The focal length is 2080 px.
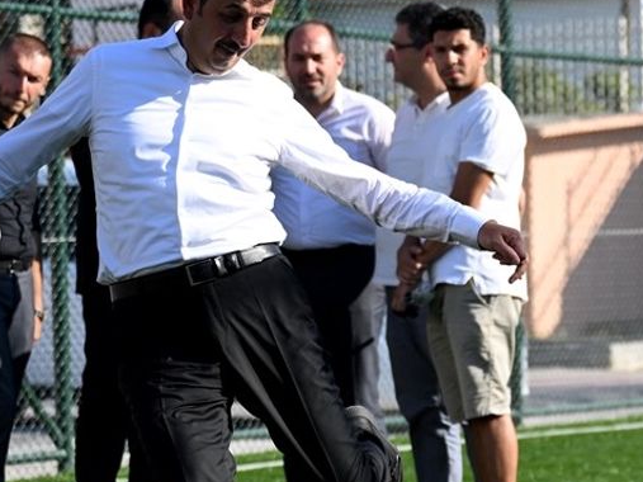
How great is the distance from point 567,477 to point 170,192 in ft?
21.4

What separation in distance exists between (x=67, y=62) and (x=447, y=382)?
4.75 meters

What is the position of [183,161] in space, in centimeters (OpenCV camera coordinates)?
(-32, -18, 484)

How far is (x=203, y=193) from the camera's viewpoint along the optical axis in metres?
4.84

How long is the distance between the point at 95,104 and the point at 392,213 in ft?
2.45

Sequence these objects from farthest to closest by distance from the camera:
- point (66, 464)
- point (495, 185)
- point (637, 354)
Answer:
1. point (637, 354)
2. point (66, 464)
3. point (495, 185)

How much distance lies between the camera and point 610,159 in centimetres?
1868

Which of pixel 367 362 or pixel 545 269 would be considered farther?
pixel 545 269

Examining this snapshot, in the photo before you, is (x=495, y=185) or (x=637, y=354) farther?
(x=637, y=354)

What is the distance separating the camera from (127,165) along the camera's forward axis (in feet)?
15.9

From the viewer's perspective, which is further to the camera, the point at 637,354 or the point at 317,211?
the point at 637,354

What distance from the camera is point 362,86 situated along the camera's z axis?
47.0ft

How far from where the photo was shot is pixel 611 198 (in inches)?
747

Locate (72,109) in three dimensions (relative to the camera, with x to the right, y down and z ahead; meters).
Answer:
(-0.59, -0.31, 4.93)

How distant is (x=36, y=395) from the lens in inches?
449

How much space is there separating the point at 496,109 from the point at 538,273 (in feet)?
37.0

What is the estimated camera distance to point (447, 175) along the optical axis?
302 inches

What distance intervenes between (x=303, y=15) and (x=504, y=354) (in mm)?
5402

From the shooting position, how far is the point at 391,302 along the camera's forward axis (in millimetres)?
8227

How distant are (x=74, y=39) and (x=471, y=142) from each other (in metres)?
5.00

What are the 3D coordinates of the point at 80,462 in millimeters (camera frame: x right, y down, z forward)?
(-914, 840, 7876)

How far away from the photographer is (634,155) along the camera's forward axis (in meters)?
18.4

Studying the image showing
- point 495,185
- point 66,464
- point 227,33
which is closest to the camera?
point 227,33
